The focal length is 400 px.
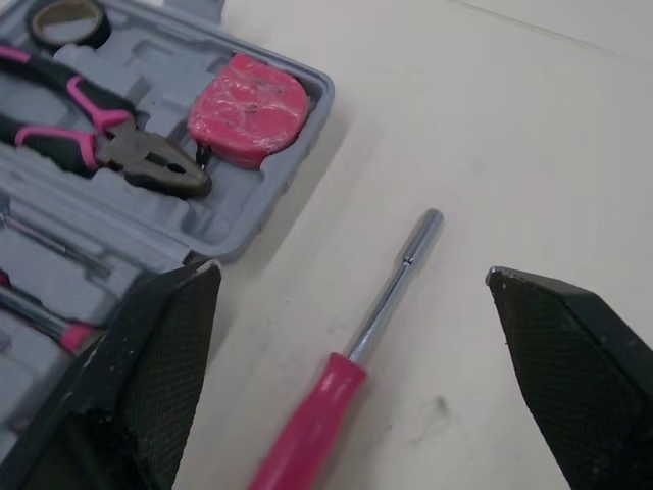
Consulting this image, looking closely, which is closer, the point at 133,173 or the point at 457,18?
the point at 133,173

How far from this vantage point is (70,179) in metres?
0.193

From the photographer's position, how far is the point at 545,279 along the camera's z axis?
3.33 inches

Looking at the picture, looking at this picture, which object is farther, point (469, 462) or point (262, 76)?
point (262, 76)

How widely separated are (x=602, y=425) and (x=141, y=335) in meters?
0.075

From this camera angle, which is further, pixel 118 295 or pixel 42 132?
pixel 42 132

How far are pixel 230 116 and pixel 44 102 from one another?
0.106 metres

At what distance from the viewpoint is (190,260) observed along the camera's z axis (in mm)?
180

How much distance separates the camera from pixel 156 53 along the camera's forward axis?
232 millimetres

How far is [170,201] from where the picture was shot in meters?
0.191

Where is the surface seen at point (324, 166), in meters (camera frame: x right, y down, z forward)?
(-0.001, -0.043, 0.212)

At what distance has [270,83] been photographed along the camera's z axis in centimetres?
21.4

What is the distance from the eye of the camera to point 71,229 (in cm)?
18.1

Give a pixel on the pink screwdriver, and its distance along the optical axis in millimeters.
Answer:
(337, 408), 167 millimeters

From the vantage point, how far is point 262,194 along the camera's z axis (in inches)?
7.57

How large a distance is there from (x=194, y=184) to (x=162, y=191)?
0.018 metres

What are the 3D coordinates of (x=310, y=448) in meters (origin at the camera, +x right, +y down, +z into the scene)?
(-0.007, 0.081, 0.160)
